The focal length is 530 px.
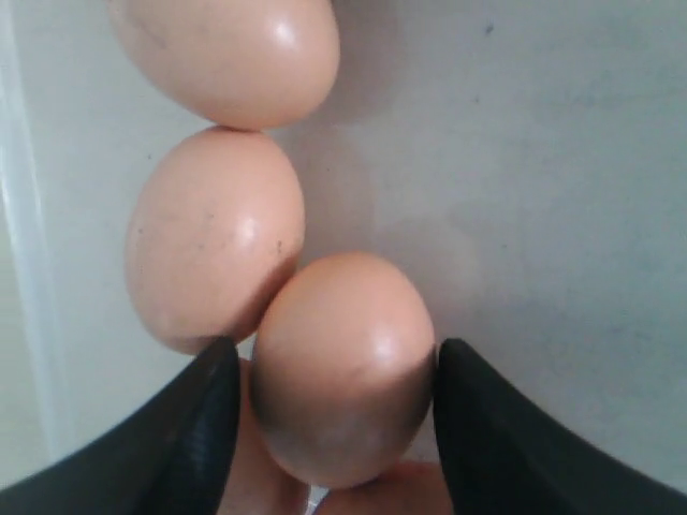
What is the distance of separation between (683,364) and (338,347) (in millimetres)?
78

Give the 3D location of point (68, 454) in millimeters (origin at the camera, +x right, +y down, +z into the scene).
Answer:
(-122, 97, 238)

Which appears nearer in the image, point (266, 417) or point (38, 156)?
point (266, 417)

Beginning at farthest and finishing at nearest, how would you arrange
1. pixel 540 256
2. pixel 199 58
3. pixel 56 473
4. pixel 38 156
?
pixel 38 156 > pixel 540 256 > pixel 199 58 > pixel 56 473

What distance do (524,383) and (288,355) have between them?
0.07 meters

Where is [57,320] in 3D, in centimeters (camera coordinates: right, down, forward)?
(-11.6, 3.5, 21.9)

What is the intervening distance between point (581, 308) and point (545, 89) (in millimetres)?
51

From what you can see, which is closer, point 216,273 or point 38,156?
point 216,273

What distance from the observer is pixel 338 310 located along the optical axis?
0.10 metres

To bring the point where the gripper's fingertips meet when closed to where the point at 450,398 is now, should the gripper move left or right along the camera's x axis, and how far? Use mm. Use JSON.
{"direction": "right", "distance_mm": 22}

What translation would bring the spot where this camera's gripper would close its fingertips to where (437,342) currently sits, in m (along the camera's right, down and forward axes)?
(0.026, -0.003, 0.022)

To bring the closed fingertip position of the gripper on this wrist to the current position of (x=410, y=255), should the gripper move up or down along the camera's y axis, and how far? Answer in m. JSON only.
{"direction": "up", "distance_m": 0.027}

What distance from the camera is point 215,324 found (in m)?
0.11

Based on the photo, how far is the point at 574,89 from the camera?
0.12 m

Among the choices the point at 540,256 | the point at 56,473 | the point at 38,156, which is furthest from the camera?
the point at 38,156

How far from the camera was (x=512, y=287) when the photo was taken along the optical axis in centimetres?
13.0

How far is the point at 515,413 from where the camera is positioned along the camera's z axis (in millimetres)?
86

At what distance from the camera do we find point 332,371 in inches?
3.90

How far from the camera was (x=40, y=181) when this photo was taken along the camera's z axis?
204 mm

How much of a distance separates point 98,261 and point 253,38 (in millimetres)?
134

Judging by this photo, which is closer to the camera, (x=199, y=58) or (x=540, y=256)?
(x=199, y=58)

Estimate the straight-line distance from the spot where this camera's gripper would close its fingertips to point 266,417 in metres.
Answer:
0.02

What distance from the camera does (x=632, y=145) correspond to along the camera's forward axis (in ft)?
0.37

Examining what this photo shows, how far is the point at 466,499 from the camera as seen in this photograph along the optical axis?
3.85 inches

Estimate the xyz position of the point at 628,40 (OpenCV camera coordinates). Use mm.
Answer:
(58, -40, 108)

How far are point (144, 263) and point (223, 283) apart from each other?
0.02m

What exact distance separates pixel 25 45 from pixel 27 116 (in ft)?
0.08
